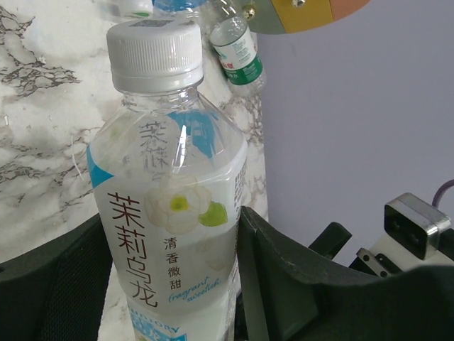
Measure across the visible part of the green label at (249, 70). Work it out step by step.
Actual span ≈ 6.0 cm
Edge pixels: (229, 79), (262, 65)
Span in pixels = √((262 - 229)² + (79 - 65)²) = 36 px
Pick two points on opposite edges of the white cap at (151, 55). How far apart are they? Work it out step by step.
Actual span ≈ 2.9 cm
Edge pixels: (110, 61), (201, 49)
Span in pixels = √((201 - 110)² + (61 - 49)²) = 92 px
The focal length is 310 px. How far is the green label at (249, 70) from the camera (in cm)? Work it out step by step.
Depth = focal length · actual span / span in pixels = 310 · 6.0 / 36 = 51.7 cm
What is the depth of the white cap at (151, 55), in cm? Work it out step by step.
Depth = focal length · actual span / span in pixels = 310 · 2.9 / 92 = 9.8 cm
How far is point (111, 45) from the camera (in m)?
0.093
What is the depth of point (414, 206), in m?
0.248
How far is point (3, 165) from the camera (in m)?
0.215
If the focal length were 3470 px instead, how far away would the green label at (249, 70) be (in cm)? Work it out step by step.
Depth = focal length · actual span / span in pixels = 3470 · 6.0 / 36 = 578.3 cm
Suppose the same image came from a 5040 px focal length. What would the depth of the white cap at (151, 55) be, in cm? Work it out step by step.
Depth = focal length · actual span / span in pixels = 5040 · 2.9 / 92 = 158.9 cm
